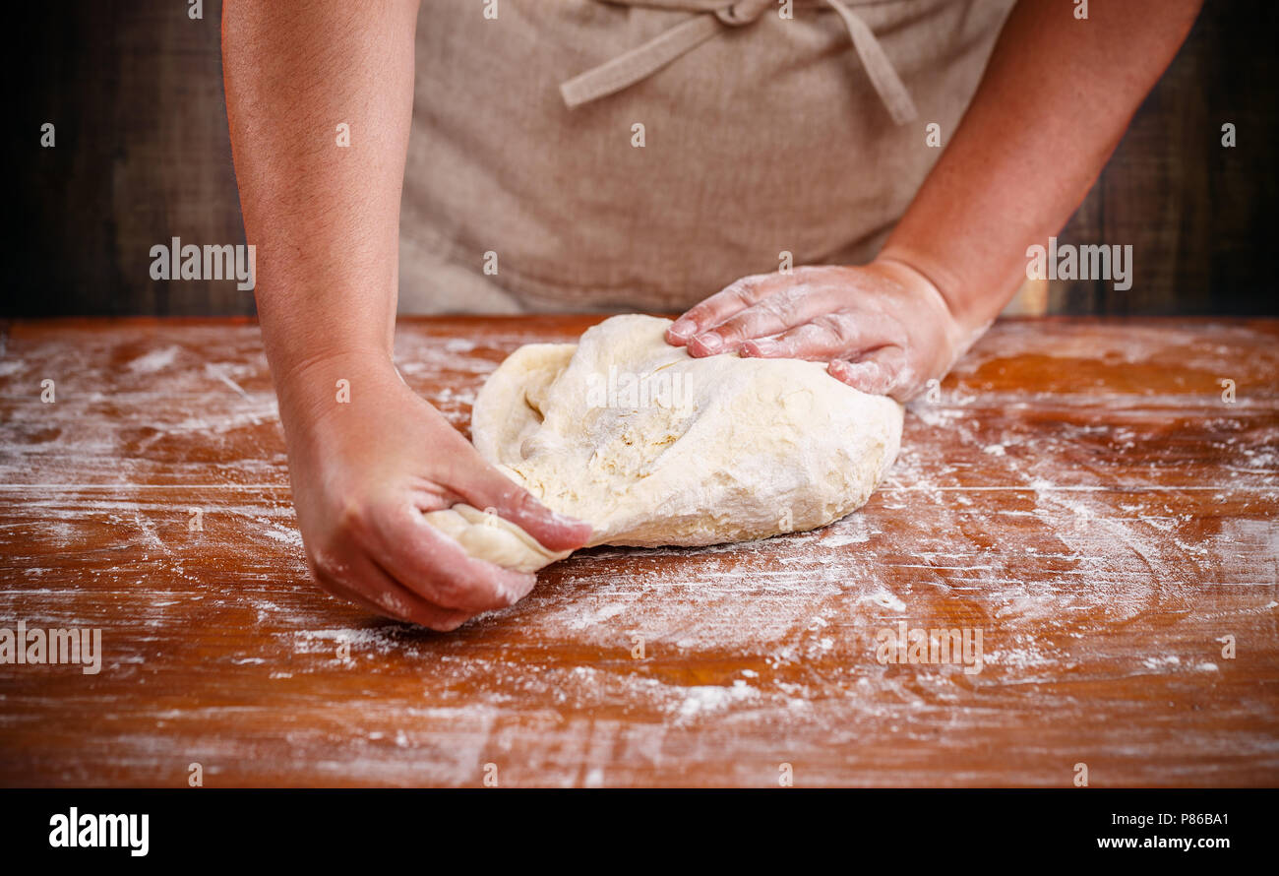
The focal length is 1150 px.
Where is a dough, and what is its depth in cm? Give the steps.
Pixel: (672, 443)
Edge pixels: (476, 447), (898, 439)
Size in pixels = √((898 - 476)² + (447 - 439)²) = 422 px
Actual size ≈ 23.5 cm
Distance = focal length · actual size / size in pixels = 1150 · 23.5 / 422 = 64.0 cm
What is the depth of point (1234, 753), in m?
0.479
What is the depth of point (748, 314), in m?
0.705
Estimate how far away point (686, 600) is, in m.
0.582
